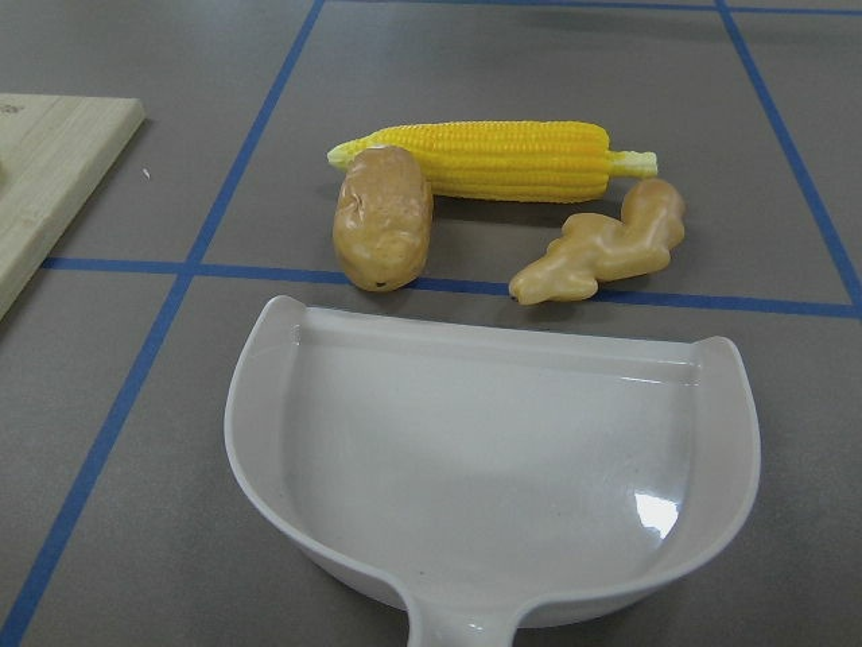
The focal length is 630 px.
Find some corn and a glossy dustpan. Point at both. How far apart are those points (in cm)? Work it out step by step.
Corn: at (482, 161), depth ≈ 38.7 cm
Glossy dustpan: at (494, 481), depth ≈ 28.8 cm
Difference across the image ≈ 17.4 cm
Depth difference = 38.7 - 28.8 = 9.9 cm
Straight-line distance = √(difference across the image² + depth difference²) = √(17.4² + 9.9²) = 20.0 cm
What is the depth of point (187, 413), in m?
0.32
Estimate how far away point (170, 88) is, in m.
0.52
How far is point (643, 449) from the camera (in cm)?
29.7
